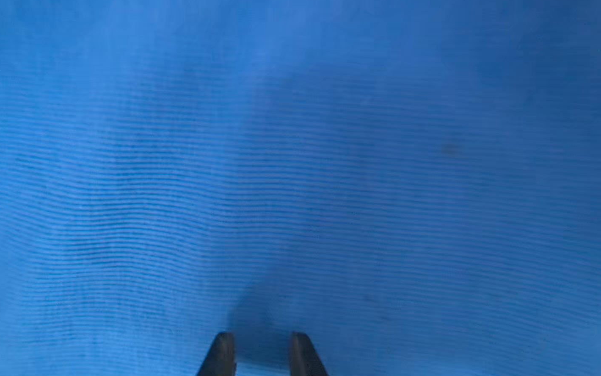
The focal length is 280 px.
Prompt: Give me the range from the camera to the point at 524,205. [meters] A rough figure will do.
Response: Around 0.09 meters.

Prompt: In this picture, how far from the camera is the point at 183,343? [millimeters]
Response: About 95 millimeters.

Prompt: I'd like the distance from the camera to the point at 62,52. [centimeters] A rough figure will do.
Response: Depth: 7 centimeters.

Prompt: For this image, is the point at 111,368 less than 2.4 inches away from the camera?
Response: nope

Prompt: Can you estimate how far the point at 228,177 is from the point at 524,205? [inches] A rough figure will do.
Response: Just about 3 inches.

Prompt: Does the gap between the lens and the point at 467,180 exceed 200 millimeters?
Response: nope

